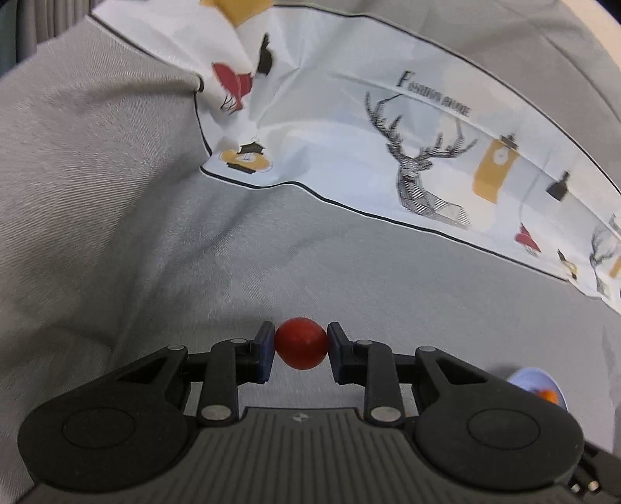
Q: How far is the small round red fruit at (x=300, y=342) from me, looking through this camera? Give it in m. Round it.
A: 0.14 m
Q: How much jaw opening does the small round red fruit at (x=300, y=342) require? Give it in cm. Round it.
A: 3 cm
